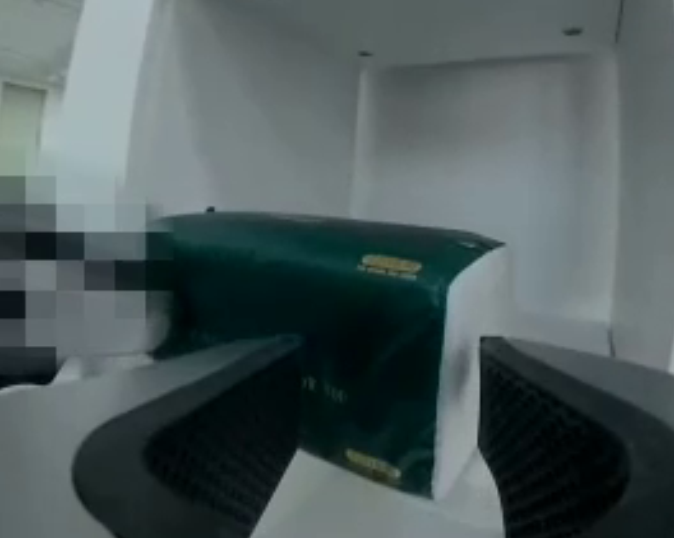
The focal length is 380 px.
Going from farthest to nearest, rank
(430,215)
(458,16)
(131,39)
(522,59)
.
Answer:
(131,39) > (430,215) > (522,59) > (458,16)

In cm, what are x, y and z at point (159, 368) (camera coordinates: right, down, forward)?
(-4.4, 2.6, 9.9)

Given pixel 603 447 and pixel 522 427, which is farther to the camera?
pixel 522 427

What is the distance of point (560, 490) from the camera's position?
7.8 cm

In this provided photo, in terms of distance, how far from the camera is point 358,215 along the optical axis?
1.369 feet

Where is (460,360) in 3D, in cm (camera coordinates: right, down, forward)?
(3.5, 2.8, 11.1)

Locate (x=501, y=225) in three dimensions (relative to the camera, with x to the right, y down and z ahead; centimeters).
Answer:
(15.0, -3.5, 33.5)

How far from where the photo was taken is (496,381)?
10.3 cm

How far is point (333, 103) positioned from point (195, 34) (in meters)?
0.158

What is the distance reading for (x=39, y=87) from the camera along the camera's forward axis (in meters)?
4.486

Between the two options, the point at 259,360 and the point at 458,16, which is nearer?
the point at 259,360

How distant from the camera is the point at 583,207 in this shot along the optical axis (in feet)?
0.948

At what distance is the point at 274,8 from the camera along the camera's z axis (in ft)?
0.777

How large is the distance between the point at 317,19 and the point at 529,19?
161mm

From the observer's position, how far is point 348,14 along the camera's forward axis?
9.38 inches

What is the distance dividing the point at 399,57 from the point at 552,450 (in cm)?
34.5

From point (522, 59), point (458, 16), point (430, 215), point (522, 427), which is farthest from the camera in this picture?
point (430, 215)

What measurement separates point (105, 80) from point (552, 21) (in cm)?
103.9

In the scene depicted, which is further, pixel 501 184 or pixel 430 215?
pixel 430 215

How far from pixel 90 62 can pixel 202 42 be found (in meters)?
1.034

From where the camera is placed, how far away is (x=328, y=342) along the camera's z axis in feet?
0.387

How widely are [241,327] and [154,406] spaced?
5.4 centimetres

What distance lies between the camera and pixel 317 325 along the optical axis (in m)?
0.118
